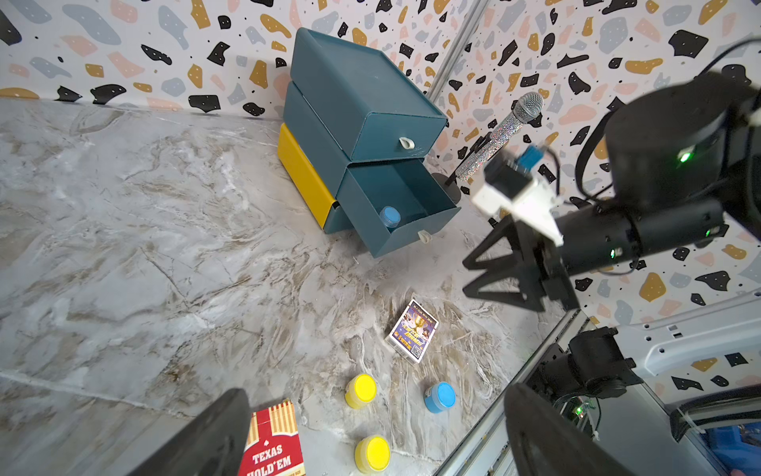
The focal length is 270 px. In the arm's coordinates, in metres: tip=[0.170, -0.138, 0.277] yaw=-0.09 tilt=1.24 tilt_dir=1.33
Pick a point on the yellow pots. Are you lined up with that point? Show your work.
Yellow pots: at (361, 391)
Where the gripper would land, going straight down: (270, 470)
Error right in the picture ~ 0.085 m
Error up in the picture ~ 0.072 m
Picture right, in the arm's axes = (cos(yaw), sin(yaw)) = (cos(-0.09), sin(-0.09)) = (0.996, -0.090)
Picture up, in the arm's axes = (-sin(yaw), cos(yaw)) = (0.090, 0.996)
Move = error right * picture right + error up * picture up = 0.085 * (0.996, -0.090) + 0.072 * (0.090, 0.996) = (0.091, 0.064) m
Target = tip + move = (0.170, -0.138) + (0.091, 0.064) = (0.261, -0.074) m
Distance to move = sqrt(0.091**2 + 0.064**2) = 0.111 m
Lined up (within 0.02 m)? 0.111 >= 0.02, so no
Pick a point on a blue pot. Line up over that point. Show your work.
Blue pot: at (440, 396)
Where the gripper would land, going straight down: (270, 470)
Error right in the picture ~ 0.204 m
Error up in the picture ~ 0.081 m
Picture right, in the arm's axes = (cos(yaw), sin(yaw)) = (cos(-0.09), sin(-0.09)) = (0.996, -0.090)
Picture up, in the arm's axes = (-sin(yaw), cos(yaw)) = (0.090, 0.996)
Move = error right * picture right + error up * picture up = 0.204 * (0.996, -0.090) + 0.081 * (0.090, 0.996) = (0.210, 0.062) m
Target = tip + move = (0.170, -0.138) + (0.210, 0.062) = (0.380, -0.076) m
Distance to move = sqrt(0.210**2 + 0.062**2) = 0.219 m
Already lined up (within 0.02 m)? 0.219 >= 0.02, so no
